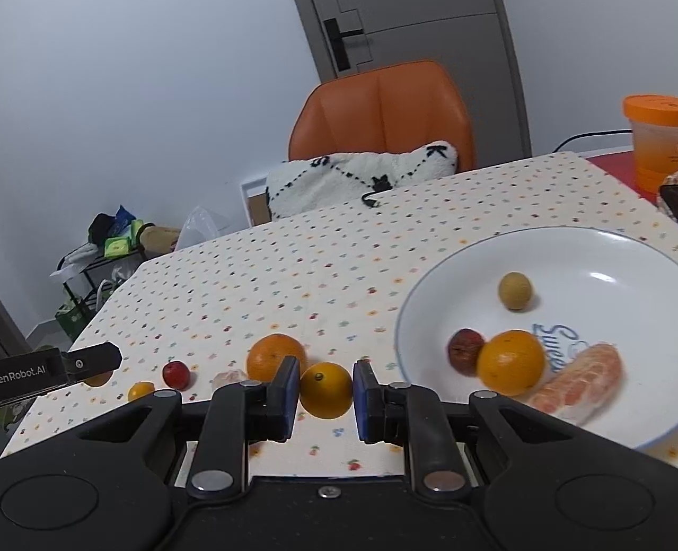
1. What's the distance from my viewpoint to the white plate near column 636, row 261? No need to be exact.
0.23 metres.
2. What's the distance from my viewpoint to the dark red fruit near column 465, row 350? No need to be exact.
0.23 metres.
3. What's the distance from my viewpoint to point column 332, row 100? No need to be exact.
0.98 metres.
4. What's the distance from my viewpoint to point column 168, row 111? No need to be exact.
1.62 metres.
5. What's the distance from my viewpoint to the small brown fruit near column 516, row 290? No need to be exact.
0.26 metres.
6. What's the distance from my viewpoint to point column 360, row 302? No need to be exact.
0.35 metres.
